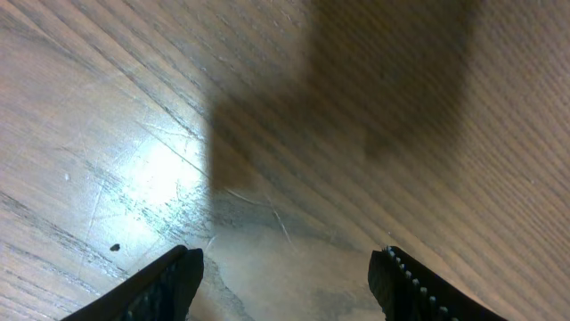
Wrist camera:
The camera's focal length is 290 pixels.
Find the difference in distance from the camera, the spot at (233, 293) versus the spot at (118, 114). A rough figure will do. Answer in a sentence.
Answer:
From the viewpoint, the spot at (233, 293) is farther than the spot at (118, 114) by approximately 3cm.
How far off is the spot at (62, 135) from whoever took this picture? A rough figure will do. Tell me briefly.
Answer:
The camera is separated from the spot at (62, 135) by 12cm.
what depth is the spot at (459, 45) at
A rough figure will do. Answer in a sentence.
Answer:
From where the picture was taken, the spot at (459, 45) is about 13cm away.
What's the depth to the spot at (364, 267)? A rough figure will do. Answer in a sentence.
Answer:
The distance from the camera to the spot at (364, 267) comes out to 15cm.
